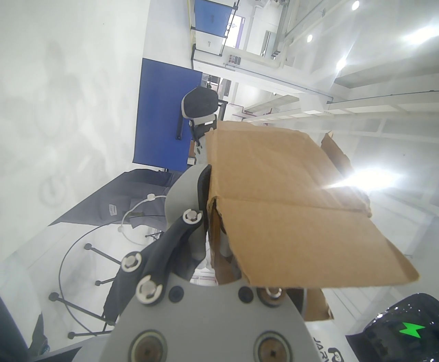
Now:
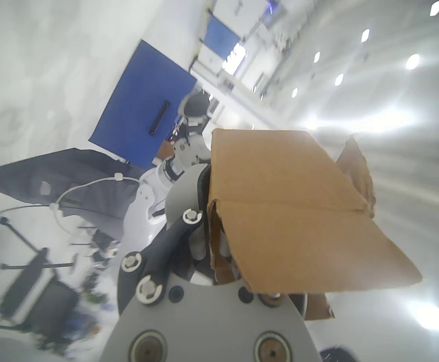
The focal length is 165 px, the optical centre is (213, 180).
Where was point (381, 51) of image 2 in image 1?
out of view
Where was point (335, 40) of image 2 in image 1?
out of view
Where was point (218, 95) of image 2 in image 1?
[228, 74]
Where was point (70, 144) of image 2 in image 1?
[121, 169]
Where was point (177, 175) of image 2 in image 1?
hidden
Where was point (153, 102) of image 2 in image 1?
[171, 109]
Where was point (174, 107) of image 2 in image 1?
hidden
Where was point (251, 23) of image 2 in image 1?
out of view
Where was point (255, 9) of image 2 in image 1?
out of view
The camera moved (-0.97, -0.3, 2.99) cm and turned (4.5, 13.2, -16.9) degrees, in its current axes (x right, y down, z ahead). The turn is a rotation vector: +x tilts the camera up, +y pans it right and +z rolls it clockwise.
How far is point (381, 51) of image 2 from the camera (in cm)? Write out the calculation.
In image 1: out of view, so can't triangulate
Depth by eye ≈ 322.5 cm
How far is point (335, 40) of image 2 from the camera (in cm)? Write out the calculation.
In image 1: out of view, so can't triangulate
Depth by eye ≈ 417.8 cm
